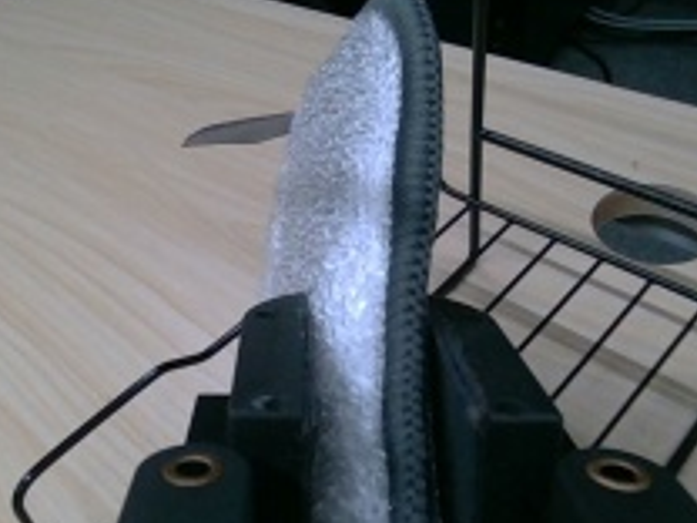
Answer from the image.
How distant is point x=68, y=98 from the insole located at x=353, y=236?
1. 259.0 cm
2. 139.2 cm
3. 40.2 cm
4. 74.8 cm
3
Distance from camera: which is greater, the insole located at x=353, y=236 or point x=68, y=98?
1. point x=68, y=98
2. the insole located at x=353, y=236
1
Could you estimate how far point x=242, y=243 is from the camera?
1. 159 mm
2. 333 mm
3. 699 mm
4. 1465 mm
2
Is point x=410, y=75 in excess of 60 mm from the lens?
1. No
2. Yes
2
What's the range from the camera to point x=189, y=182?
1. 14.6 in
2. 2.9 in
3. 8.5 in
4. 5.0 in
1
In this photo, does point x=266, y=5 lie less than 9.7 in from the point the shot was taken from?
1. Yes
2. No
2
